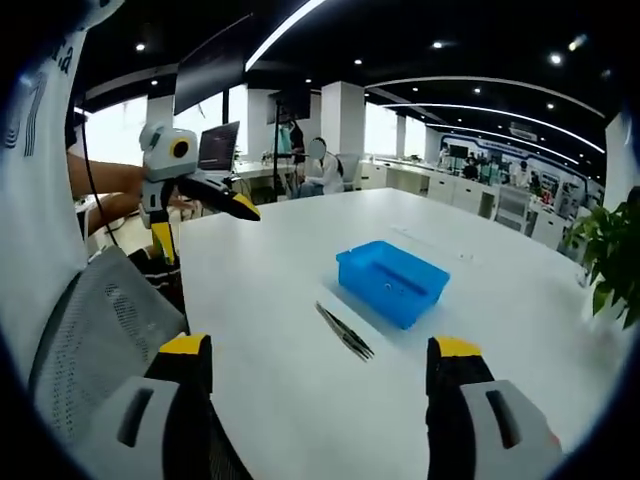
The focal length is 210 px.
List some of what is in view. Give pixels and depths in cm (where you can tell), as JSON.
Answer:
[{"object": "grey mesh chair", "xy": [101, 341]}, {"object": "container", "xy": [375, 290], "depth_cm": 30.3}]

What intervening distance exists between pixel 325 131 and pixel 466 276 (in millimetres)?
4442

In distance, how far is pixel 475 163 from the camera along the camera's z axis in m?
3.60

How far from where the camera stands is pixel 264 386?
0.622 ft

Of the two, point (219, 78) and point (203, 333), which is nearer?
point (203, 333)

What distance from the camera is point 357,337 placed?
0.26 m

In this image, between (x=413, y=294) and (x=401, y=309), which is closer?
(x=401, y=309)

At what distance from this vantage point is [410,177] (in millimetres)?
3190

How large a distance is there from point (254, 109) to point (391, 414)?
4596 millimetres

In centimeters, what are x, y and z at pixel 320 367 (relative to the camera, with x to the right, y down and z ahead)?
(-0.1, 14.4, 21.9)

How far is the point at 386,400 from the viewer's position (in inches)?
6.86

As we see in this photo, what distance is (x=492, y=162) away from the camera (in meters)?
3.41

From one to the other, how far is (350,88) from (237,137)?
13.112 ft

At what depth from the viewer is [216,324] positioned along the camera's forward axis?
0.27m

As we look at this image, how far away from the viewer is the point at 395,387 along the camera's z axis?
18.8cm

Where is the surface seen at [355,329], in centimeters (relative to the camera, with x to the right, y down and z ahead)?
(4.7, 11.7, 27.5)

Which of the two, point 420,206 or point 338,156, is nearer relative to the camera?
point 420,206
